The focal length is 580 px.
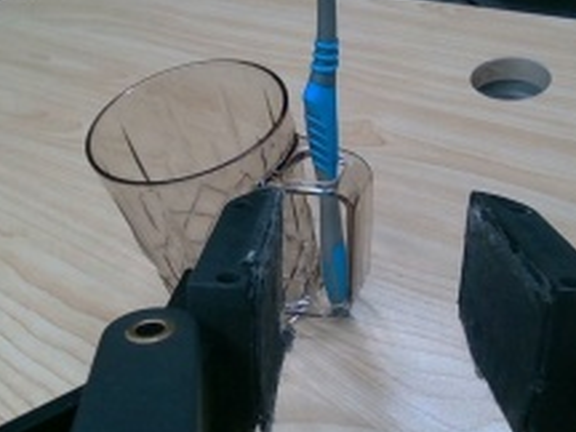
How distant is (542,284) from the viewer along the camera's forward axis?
7.3 centimetres

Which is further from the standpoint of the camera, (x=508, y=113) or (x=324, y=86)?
(x=508, y=113)

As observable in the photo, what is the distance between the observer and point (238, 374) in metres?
0.077

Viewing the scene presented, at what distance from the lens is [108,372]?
2.53 inches

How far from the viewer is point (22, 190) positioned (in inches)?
15.09

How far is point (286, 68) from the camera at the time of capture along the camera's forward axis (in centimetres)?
42.8

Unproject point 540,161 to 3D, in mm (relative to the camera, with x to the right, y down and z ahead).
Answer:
(138, -30, 309)

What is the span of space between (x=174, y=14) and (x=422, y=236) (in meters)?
0.354

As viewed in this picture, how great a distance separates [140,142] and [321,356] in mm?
120

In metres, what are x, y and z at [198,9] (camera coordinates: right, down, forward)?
(-0.080, -0.188, 0.532)

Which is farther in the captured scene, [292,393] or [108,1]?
[108,1]

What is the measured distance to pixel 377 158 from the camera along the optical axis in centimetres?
33.7

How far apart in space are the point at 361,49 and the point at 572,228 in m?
0.219

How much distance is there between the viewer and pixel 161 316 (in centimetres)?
7.4

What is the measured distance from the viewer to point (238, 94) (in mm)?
254

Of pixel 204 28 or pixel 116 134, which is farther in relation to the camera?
pixel 204 28

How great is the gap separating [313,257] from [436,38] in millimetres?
242

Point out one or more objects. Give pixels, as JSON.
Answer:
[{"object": "cup", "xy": [198, 166]}]
